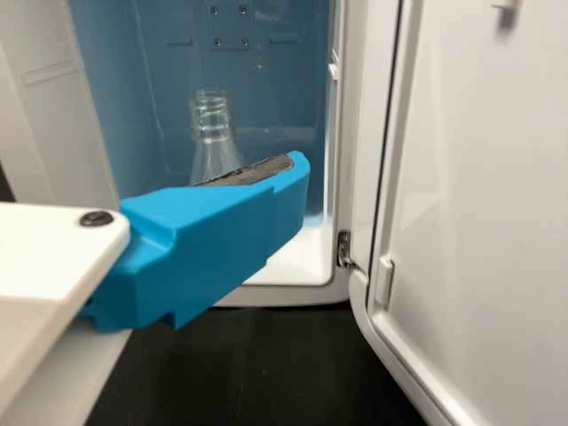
The camera sees the door at (479, 177) at a depth of 6.7 in.
From the viewpoint of this photo, the spot at pixel (514, 143) is 6.0 in away.
In camera coordinates, the spot at pixel (127, 76) has a depth of 15.9 in.
The spot at pixel (511, 335) appears at a camera distance of 6.8 in.
Ranking the spot at pixel (182, 177) and the spot at pixel (192, 347) by depth, the farther comes out as the spot at pixel (182, 177).
Comparing the spot at pixel (85, 169) and the spot at pixel (502, 243), the more distant object is the spot at pixel (85, 169).
The vector from the spot at pixel (502, 243) to the door at (479, 177) has a length of 1.2 in.
